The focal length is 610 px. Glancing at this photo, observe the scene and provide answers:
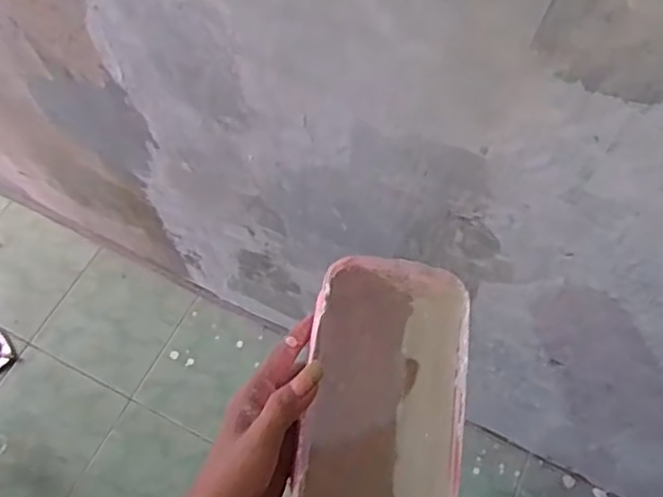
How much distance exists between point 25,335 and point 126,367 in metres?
0.276

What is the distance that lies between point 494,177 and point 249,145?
351 mm

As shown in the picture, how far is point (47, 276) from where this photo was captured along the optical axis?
63.34 inches

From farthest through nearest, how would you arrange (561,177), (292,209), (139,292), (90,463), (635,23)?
1. (139,292)
2. (90,463)
3. (292,209)
4. (561,177)
5. (635,23)

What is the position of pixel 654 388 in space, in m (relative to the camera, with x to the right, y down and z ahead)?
(0.465, 0.202, 0.870)

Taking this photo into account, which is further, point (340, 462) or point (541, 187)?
point (541, 187)

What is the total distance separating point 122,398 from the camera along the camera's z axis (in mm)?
1476

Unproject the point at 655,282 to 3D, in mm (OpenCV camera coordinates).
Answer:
(354, 36, 655)

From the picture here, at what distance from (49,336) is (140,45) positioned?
1.042m

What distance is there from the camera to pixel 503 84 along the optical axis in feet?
1.693

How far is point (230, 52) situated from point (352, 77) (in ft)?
0.501

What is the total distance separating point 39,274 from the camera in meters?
1.611

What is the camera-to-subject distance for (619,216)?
59.2 centimetres

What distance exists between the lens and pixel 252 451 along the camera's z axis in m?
0.400

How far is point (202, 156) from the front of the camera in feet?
3.074

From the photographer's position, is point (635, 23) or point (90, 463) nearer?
point (635, 23)

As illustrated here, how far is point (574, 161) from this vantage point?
547mm

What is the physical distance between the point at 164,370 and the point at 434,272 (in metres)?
1.183

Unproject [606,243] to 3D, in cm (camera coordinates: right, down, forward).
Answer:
(29.4, -0.6, 64.2)

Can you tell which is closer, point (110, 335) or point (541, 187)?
point (541, 187)

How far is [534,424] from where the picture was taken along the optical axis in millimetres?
1252

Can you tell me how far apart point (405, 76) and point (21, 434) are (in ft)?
4.203

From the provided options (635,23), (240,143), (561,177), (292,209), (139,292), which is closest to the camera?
(635,23)
